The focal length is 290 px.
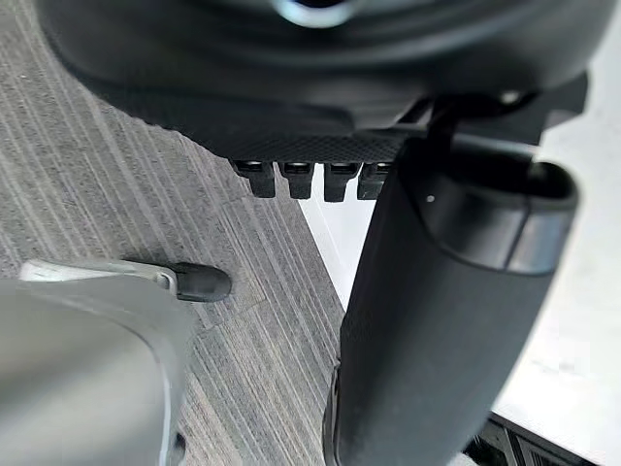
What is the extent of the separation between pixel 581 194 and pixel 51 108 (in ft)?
2.355

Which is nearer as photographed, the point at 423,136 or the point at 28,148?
the point at 423,136

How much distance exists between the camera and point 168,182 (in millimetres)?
546

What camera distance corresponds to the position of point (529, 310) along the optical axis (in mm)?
44

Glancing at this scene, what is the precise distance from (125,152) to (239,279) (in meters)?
0.306

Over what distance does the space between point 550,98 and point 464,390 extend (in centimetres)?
5.0

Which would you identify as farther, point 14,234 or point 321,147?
point 14,234

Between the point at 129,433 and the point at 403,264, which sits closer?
the point at 403,264

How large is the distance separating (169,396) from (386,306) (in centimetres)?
18.8

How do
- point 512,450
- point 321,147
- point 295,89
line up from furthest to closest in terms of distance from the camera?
point 512,450 → point 321,147 → point 295,89

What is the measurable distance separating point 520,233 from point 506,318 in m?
0.014

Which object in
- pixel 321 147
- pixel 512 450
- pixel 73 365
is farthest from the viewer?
pixel 512 450

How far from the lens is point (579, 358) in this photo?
9.71 inches

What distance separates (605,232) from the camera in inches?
7.63

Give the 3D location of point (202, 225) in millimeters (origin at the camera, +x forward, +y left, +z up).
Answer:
(568, 240, 42)

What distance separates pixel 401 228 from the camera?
1.74 inches

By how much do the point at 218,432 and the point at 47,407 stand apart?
56.2cm

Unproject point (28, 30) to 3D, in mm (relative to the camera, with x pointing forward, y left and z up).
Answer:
(460, 495, 361)

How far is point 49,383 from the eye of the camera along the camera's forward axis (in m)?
0.119

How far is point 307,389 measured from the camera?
2.145 ft

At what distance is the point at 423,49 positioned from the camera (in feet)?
0.125

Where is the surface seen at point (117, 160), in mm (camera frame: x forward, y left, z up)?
(515, 368, 153)

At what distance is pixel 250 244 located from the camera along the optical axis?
23.82 inches
